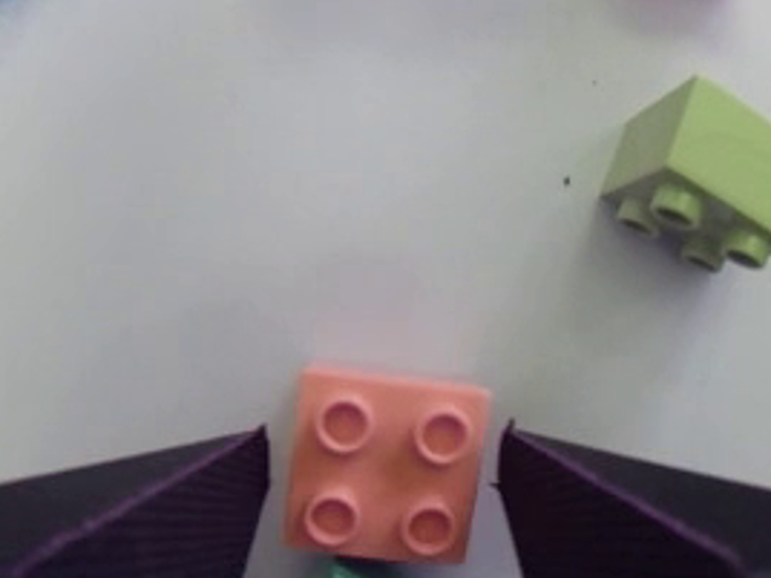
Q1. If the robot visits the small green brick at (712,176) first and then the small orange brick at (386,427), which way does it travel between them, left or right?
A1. left

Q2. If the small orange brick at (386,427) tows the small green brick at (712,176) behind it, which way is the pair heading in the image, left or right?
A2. left

